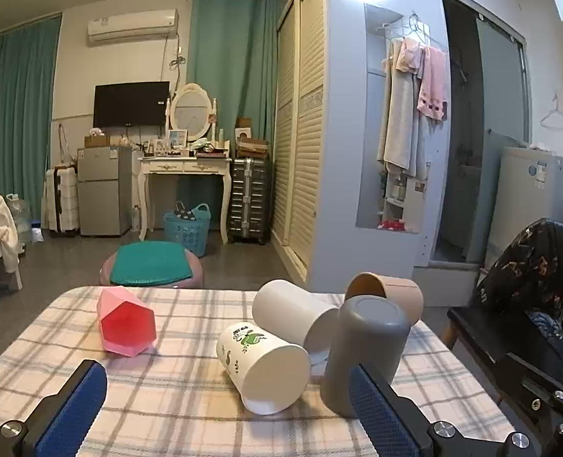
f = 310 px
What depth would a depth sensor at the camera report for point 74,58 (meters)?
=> 2.33 meters.
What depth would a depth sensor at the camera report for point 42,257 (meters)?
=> 1.86 meters.
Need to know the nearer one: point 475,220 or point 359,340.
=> Point 359,340.
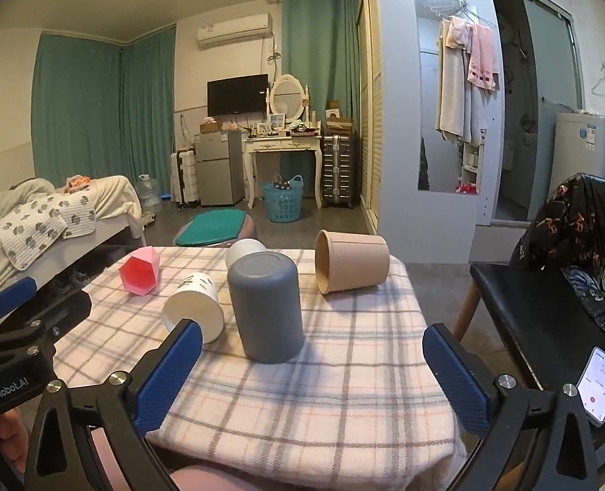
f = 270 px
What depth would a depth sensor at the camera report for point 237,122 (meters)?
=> 2.74 meters.
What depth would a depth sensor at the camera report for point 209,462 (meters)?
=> 0.16 meters.
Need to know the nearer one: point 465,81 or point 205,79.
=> Point 465,81.
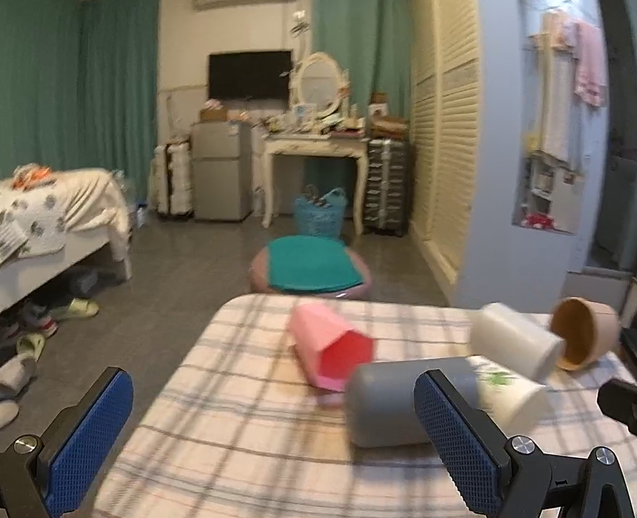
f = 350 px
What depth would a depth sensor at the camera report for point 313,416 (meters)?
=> 0.29 meters.
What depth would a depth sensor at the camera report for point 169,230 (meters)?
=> 2.49 meters.
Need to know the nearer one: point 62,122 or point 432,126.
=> Point 432,126.
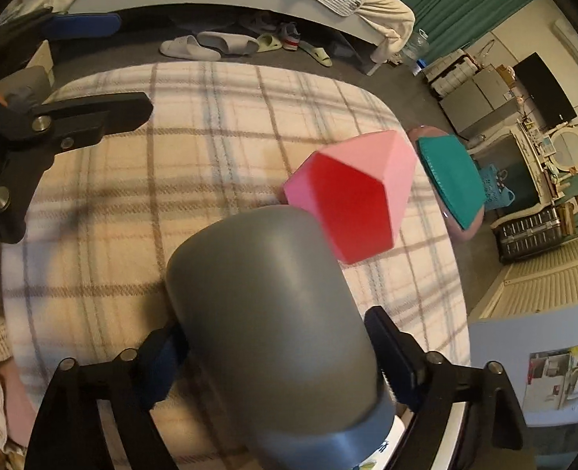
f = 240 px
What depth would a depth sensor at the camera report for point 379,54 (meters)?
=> 1.09 meters.
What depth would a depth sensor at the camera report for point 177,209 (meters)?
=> 0.13 meters.
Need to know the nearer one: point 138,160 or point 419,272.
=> Point 138,160.
